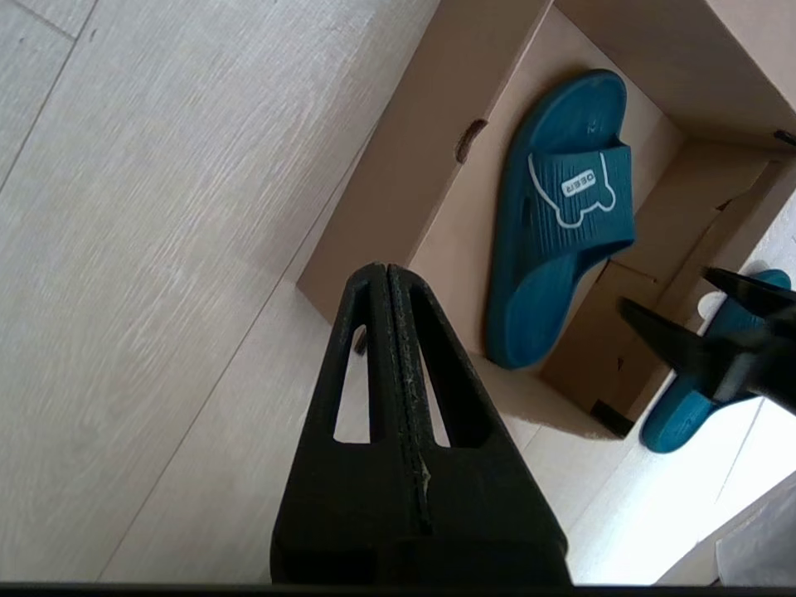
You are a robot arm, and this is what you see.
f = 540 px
Prompt: Find the true width of the slipper seen at 565,206. [m] Leave out the unit.
Response: 0.118

Prompt: Please tell me how long the slipper seen at 565,206 is. [m] Leave out the unit.
Response: 0.246

